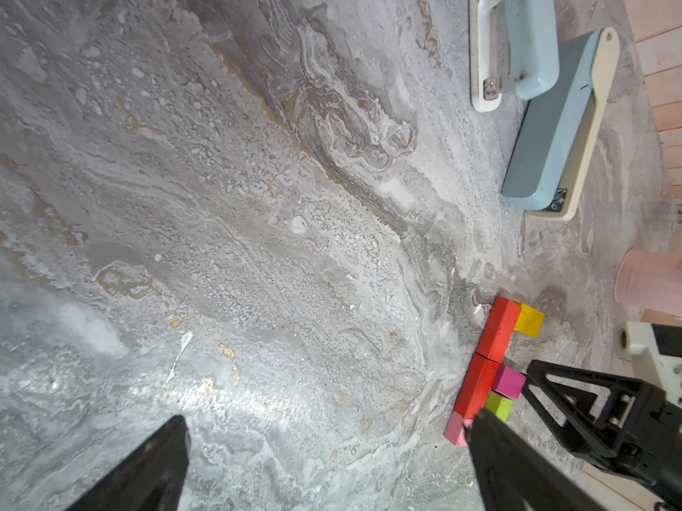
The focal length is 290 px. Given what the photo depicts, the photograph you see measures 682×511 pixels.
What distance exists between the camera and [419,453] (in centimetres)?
27.8

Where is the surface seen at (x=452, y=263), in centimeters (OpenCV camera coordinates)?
(9.7, 0.7, 25.6)

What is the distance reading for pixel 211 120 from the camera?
13.9cm

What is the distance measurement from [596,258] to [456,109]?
0.36 meters

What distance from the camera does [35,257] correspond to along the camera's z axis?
0.11 m

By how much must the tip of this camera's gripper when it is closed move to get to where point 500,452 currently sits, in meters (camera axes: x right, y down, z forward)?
(0.047, -0.002, -0.015)

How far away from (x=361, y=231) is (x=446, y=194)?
8.6cm

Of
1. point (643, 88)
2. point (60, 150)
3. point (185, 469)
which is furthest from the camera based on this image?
point (643, 88)

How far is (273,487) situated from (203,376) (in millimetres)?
99

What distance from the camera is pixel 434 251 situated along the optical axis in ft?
0.79

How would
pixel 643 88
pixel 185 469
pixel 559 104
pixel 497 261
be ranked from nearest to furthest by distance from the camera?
pixel 185 469 → pixel 559 104 → pixel 497 261 → pixel 643 88

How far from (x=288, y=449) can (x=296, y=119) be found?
0.20 m

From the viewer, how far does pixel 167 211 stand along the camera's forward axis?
0.14 meters

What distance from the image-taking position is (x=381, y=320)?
0.22m

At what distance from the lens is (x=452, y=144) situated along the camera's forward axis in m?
0.23

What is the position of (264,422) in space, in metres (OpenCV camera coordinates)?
(-0.050, 0.102, 0.183)

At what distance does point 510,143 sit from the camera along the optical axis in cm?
27.1

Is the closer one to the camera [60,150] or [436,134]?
[60,150]

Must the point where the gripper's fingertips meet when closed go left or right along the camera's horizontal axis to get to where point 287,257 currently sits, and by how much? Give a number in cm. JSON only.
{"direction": "left", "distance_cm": 2.9}

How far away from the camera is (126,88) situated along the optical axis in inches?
4.74

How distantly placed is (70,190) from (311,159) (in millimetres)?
113

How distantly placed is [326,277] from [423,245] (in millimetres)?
90

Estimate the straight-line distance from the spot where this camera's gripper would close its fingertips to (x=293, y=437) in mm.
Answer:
126

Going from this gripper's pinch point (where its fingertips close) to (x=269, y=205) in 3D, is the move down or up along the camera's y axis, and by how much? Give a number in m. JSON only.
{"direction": "up", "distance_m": 0.079}

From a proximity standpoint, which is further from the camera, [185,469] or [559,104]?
[559,104]

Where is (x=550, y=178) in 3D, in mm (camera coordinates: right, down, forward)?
(179, -62, 254)
